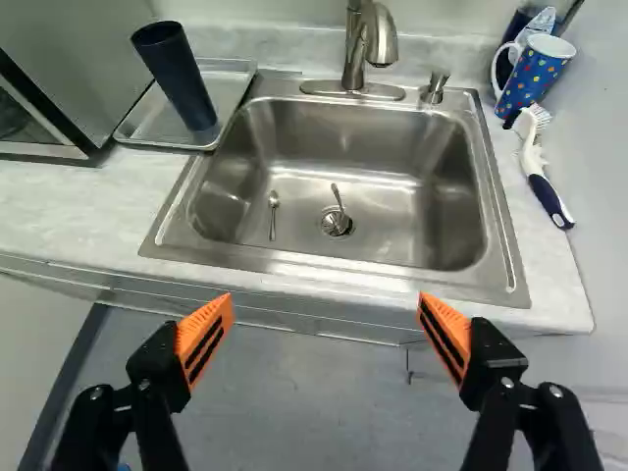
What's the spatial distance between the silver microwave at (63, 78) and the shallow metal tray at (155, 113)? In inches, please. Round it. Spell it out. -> Seven inches.
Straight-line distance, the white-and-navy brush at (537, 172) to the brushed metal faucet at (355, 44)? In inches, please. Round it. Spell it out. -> Seventeen inches.
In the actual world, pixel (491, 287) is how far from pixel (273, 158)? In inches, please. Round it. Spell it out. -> Twenty-five inches.
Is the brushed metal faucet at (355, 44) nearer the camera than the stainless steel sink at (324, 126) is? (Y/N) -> Y.
